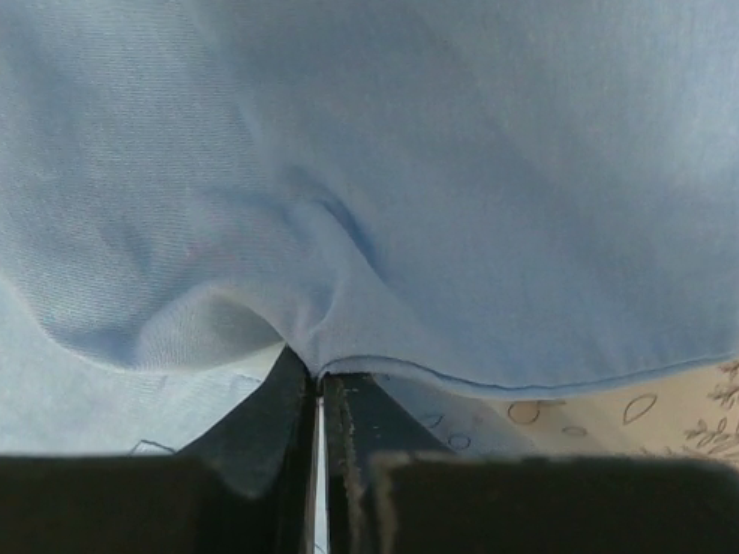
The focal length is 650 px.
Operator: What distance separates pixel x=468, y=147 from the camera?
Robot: Approx. 14.1 cm.
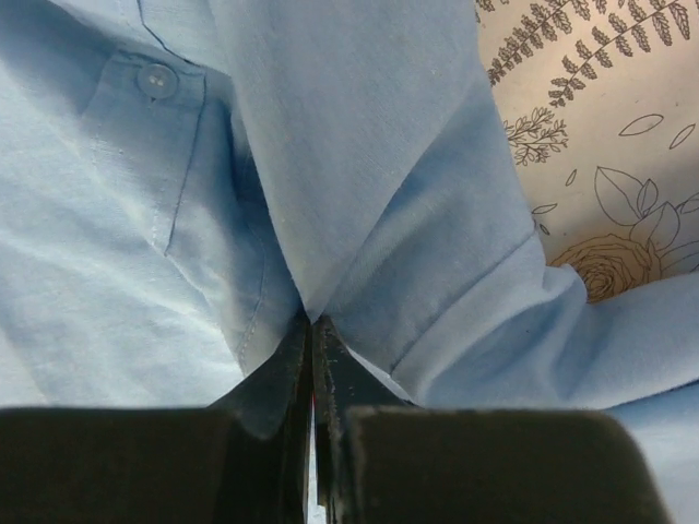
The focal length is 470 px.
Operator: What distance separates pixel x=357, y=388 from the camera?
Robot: Approx. 8.7 cm.
